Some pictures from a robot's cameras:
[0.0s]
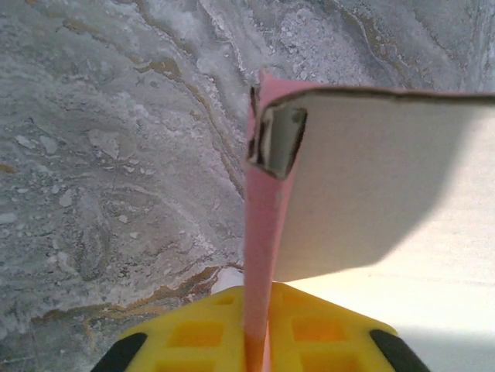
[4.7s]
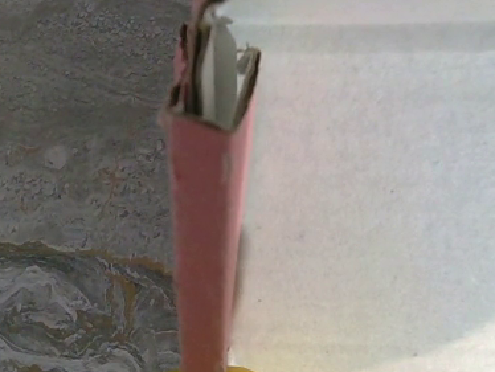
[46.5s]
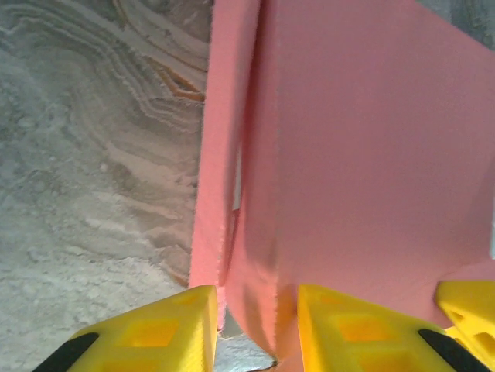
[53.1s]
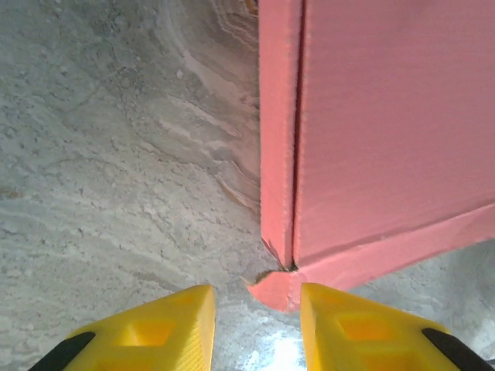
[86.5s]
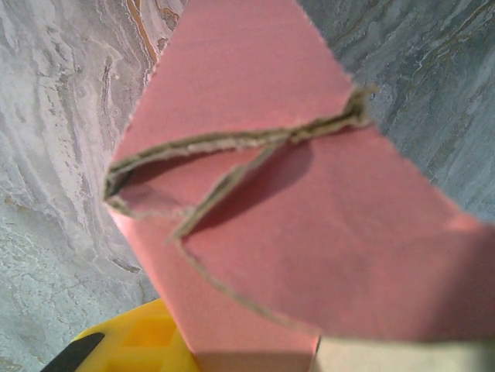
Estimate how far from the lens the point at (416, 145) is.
265 millimeters

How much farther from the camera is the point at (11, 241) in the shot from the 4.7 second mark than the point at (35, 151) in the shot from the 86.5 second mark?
59 millimeters

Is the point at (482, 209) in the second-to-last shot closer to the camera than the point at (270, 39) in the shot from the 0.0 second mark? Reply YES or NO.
NO

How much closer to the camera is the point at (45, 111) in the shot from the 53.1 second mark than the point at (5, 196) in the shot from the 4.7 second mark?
104 millimeters

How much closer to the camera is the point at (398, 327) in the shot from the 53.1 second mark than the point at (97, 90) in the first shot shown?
33 millimeters

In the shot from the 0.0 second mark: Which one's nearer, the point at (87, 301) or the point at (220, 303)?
The point at (220, 303)

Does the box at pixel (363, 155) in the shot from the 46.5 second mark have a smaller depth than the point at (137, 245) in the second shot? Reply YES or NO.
YES

